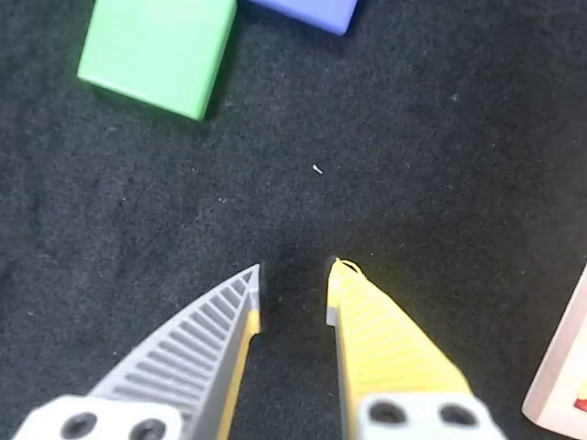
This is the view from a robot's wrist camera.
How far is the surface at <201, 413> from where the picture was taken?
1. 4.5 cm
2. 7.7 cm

2. 7.7 cm

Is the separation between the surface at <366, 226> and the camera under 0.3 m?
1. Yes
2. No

1. Yes

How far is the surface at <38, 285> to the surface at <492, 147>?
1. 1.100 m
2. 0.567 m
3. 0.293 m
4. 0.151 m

4. 0.151 m

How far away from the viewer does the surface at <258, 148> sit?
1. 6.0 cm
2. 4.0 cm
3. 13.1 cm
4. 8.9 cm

3. 13.1 cm

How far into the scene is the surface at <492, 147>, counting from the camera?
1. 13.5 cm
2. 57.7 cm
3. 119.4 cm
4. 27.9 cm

1. 13.5 cm

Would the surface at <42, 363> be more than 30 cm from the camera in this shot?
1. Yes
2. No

2. No

